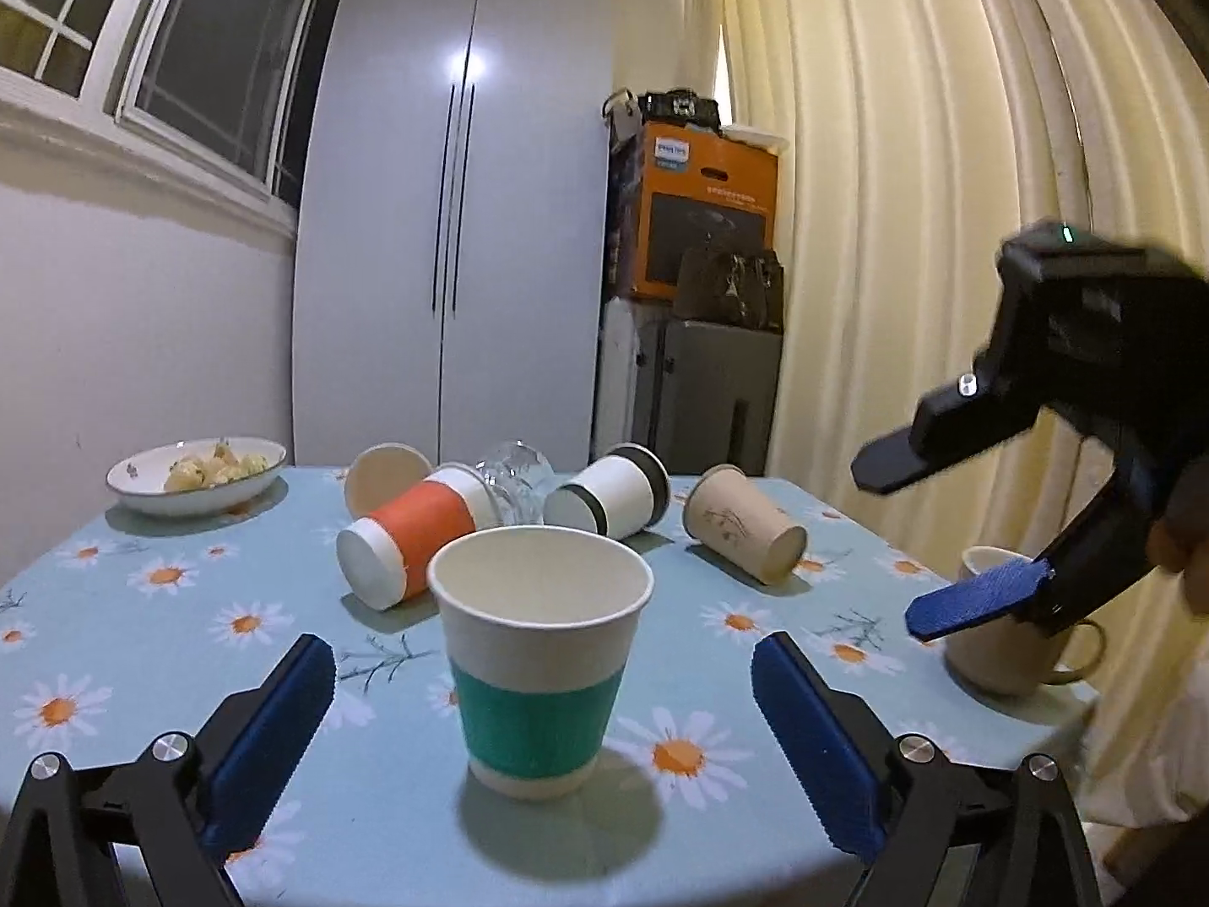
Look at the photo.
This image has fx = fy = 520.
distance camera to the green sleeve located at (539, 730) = 0.158m
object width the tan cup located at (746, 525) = 0.058m
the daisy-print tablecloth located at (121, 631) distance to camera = 0.230m
